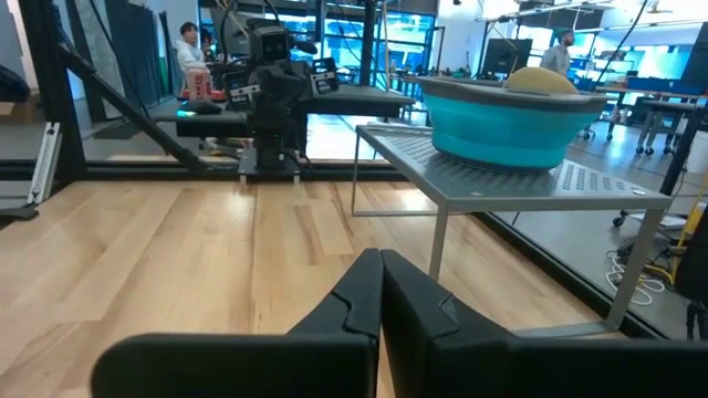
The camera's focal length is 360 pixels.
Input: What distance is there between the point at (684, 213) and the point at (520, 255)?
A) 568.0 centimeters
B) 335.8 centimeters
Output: B
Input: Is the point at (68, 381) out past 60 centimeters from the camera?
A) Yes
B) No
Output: B
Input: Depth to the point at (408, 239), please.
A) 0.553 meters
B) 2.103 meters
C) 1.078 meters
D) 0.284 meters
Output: A
